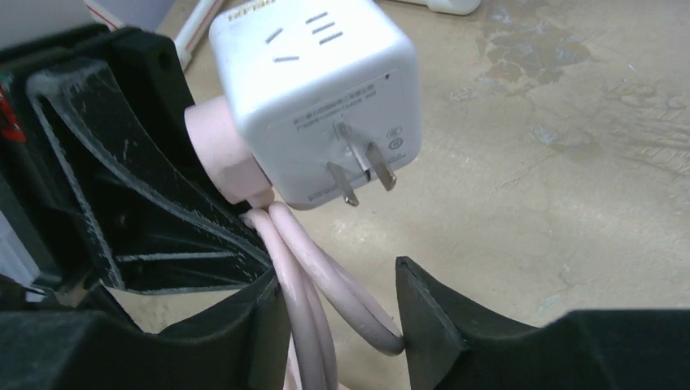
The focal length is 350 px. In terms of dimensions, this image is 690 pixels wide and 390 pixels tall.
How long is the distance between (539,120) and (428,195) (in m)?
0.110

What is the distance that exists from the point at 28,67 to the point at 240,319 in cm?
9.6

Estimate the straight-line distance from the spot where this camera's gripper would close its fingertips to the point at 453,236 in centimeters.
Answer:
16.4

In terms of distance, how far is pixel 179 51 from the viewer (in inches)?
19.43

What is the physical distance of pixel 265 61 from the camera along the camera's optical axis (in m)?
0.102

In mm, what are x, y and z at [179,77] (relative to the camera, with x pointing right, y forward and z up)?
(-71, 144, 50)

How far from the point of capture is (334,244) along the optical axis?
12.99 inches

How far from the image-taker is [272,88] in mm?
96

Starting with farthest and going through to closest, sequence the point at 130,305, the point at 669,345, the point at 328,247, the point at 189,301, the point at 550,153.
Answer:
1. the point at 130,305
2. the point at 189,301
3. the point at 328,247
4. the point at 550,153
5. the point at 669,345

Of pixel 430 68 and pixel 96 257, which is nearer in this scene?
pixel 96 257

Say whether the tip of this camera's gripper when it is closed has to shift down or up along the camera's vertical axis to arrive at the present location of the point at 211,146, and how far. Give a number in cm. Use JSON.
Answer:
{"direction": "up", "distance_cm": 4.3}

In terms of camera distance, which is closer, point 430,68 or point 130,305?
point 430,68

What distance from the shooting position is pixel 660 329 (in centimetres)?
3.3

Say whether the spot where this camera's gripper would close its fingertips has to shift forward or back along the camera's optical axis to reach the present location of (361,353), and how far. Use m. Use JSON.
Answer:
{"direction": "forward", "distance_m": 0.141}

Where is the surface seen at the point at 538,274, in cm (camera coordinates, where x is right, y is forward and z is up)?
(13.6, 25.6, -5.4)

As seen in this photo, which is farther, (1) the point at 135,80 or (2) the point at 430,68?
(2) the point at 430,68

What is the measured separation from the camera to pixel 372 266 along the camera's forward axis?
1.011ft

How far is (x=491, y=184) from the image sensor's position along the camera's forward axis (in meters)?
0.289

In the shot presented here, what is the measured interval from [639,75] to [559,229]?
0.453ft

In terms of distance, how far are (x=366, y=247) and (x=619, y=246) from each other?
0.617 feet

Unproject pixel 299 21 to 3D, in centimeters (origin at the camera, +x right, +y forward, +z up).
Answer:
(-1.6, 10.8, 5.5)

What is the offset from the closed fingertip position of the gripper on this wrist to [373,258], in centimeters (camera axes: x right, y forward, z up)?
(2.1, 16.2, -2.6)

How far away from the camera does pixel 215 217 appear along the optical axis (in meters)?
0.141

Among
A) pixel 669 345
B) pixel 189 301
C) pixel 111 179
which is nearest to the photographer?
pixel 669 345

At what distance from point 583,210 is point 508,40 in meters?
0.171

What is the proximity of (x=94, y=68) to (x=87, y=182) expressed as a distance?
1.49 inches

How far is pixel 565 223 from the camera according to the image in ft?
0.850
